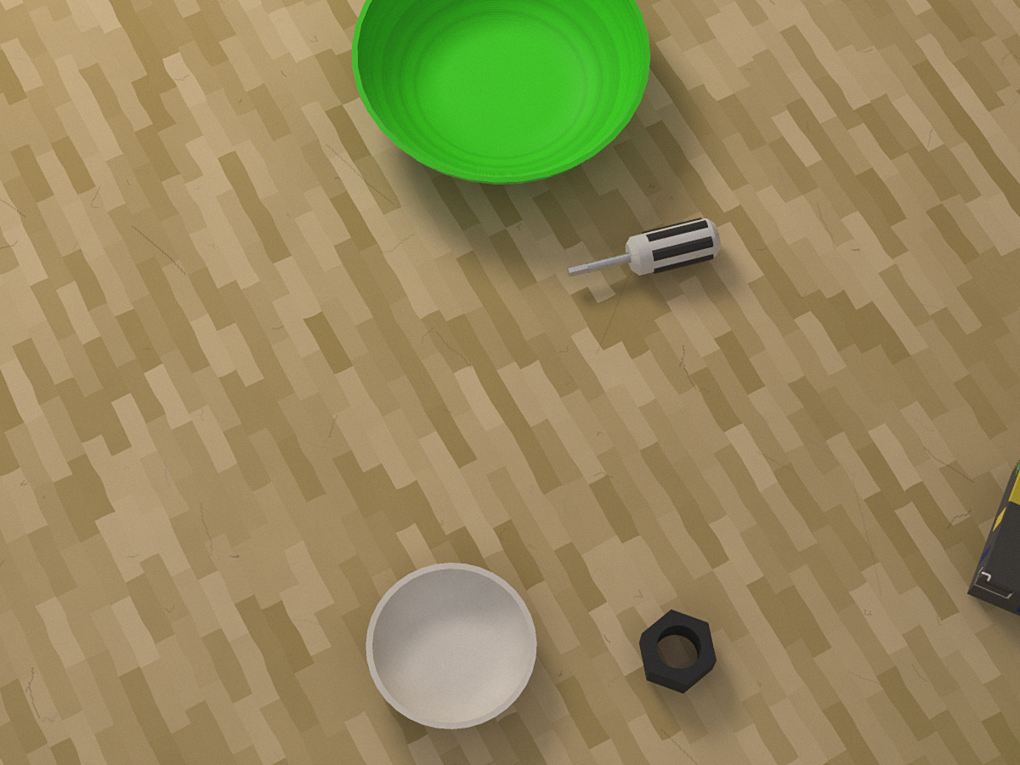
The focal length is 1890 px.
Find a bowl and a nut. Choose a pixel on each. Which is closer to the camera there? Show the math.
Bowl: pixel (501, 81), depth: about 102.0 cm
Nut: pixel (688, 631), depth: about 89.4 cm
Depths: 89.4 < 102.0
Closer to the camera: nut
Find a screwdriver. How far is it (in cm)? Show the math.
Pixel: (662, 249)
Edges: (567, 273), (718, 235)
Apparent size = sqrt((718 - 567)^2 + (273 - 235)^2) = 156 px
Actual size: about 8.0 cm
Depth = focal length * actual size / apparent size = 1890 * 8.0 / 156 = 96.9 cm
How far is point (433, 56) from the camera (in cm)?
102.6
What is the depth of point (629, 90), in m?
0.993
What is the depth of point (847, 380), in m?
0.958
